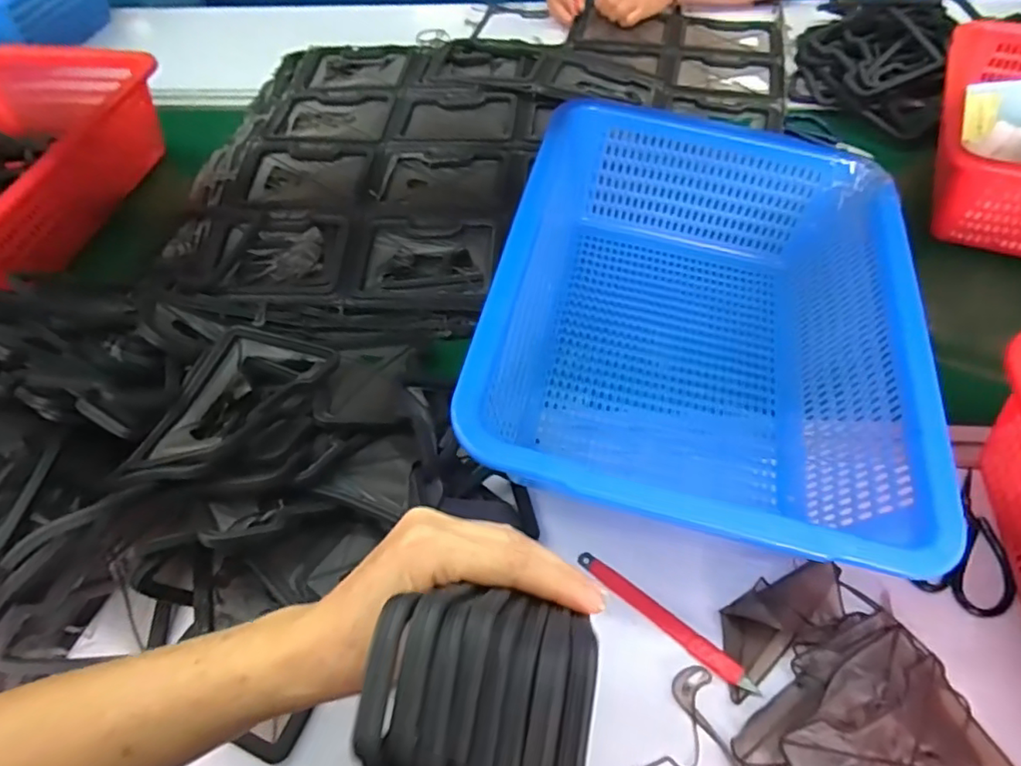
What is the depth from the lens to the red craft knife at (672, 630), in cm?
41.2
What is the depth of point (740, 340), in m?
0.412
